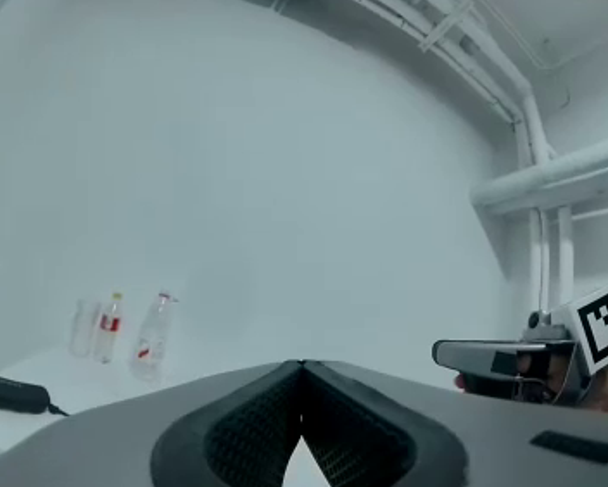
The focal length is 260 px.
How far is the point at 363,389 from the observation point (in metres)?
0.082

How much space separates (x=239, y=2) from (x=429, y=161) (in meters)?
1.519

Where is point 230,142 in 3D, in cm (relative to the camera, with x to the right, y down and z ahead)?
(-31.3, -43.1, 104.0)

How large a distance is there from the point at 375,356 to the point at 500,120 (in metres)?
2.309

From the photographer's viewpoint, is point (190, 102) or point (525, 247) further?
point (525, 247)

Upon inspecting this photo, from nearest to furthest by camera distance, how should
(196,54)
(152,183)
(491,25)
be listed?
(152,183)
(196,54)
(491,25)

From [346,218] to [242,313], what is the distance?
62.8 cm

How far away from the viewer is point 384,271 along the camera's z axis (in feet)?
4.120

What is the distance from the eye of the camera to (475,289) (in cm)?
155.4

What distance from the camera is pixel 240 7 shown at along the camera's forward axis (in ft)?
3.799

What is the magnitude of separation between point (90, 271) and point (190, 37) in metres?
1.182

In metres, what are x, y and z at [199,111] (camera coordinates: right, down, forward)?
(-0.451, -0.571, 1.002)

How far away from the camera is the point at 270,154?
1.103 meters

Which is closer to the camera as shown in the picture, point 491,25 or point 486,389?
point 486,389

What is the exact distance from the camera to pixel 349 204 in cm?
122.8

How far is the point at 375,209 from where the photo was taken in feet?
4.221

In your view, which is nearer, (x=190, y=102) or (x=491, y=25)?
(x=190, y=102)

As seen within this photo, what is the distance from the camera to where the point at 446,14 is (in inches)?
44.74

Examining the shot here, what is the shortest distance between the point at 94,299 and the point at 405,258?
139.2cm

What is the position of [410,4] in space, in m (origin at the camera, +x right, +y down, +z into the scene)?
(0.678, -1.495, 1.210)

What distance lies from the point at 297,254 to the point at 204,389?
100.9 centimetres

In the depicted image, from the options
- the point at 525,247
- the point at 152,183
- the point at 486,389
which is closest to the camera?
the point at 486,389

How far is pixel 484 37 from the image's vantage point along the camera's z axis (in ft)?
3.939
